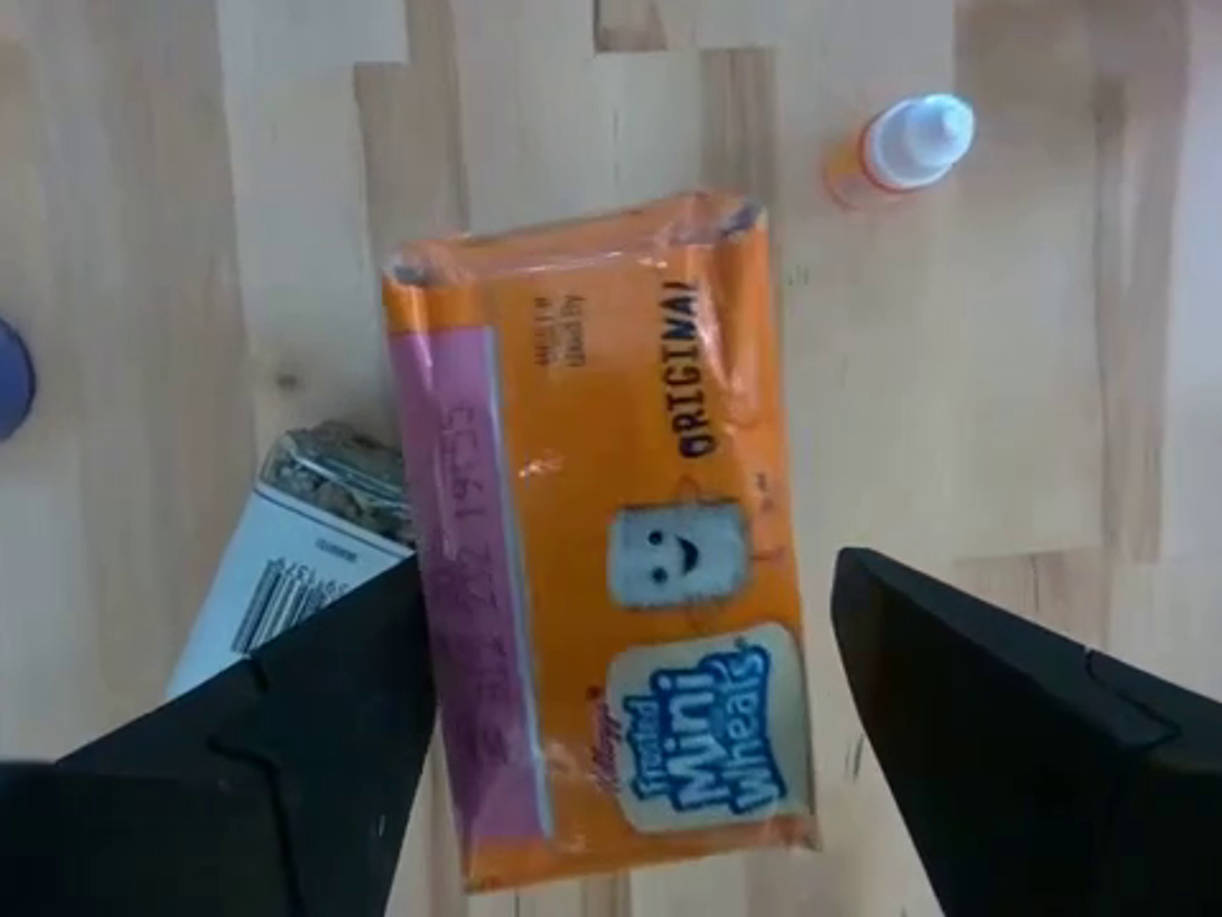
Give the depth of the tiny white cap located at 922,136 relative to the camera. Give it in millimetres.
163 mm.
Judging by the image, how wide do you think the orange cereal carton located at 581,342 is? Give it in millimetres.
38 mm.
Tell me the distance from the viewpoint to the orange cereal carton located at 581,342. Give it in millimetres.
82 mm.
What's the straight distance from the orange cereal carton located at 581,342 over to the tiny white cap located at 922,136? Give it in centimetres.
11.8 cm.
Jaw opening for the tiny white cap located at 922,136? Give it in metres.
0.023 m.
